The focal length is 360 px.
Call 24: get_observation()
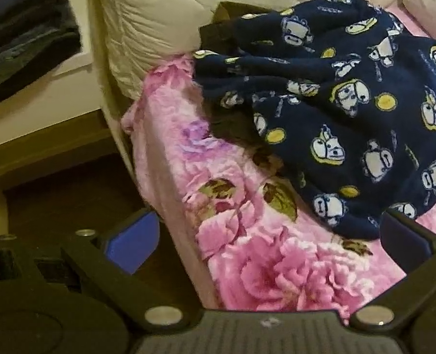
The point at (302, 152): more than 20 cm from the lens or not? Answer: Yep.
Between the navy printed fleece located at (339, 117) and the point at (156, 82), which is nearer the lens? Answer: The navy printed fleece located at (339, 117).
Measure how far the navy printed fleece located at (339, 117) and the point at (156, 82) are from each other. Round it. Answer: Approx. 44 cm.
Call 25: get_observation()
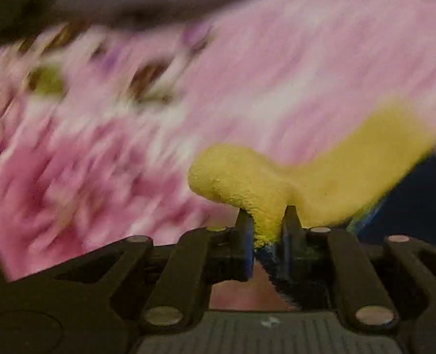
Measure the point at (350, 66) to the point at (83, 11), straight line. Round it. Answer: Approx. 29 cm.
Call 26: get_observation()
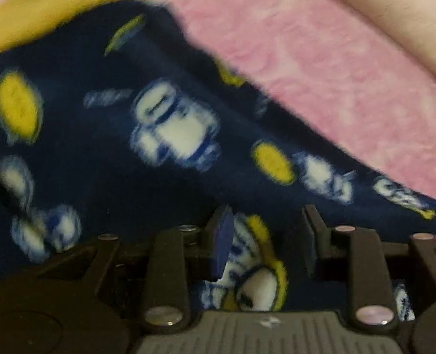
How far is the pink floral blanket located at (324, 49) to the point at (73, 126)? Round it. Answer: Approx. 37 cm.
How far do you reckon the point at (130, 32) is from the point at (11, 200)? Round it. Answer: Approx. 11 cm.
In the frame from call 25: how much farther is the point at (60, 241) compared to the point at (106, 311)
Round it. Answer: Approx. 21 cm.
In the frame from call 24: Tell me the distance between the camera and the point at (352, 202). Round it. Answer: Approx. 54 cm.
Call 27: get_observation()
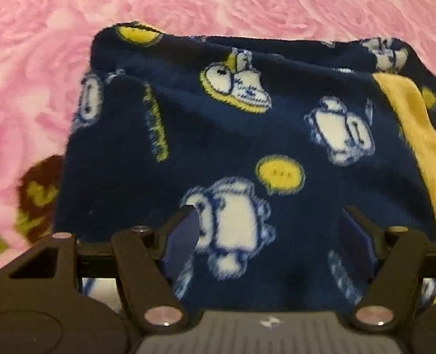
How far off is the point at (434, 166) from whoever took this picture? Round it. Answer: Approx. 25 cm.
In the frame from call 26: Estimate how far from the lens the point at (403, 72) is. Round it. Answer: Approx. 53 cm.
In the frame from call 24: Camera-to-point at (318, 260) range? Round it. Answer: Approx. 51 cm.
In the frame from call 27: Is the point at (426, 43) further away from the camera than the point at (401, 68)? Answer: Yep.
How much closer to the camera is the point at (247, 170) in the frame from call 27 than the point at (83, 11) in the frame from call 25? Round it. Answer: 14 cm.
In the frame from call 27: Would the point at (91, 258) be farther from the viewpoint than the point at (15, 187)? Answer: Nope.
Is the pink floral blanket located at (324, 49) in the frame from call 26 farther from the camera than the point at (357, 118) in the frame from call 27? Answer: Yep.
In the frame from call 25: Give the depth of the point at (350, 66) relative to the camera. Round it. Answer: Approx. 29 cm.
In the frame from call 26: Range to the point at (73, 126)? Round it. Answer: Approx. 15 cm.
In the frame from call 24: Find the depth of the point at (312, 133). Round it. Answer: Approx. 54 cm.
